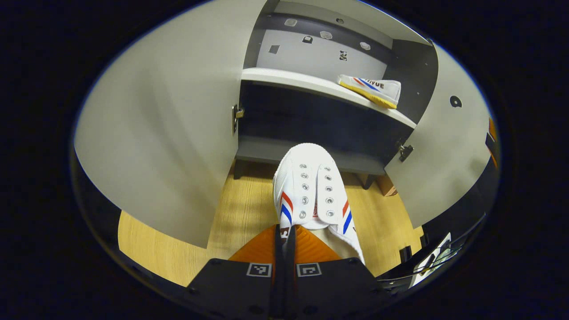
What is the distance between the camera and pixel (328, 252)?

Approx. 78 mm.

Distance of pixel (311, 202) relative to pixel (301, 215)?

Approx. 19 mm.

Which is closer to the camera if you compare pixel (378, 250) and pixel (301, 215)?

Pixel (301, 215).

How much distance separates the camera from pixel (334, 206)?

Approx. 136 mm.

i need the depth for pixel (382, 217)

Approx. 487 mm.

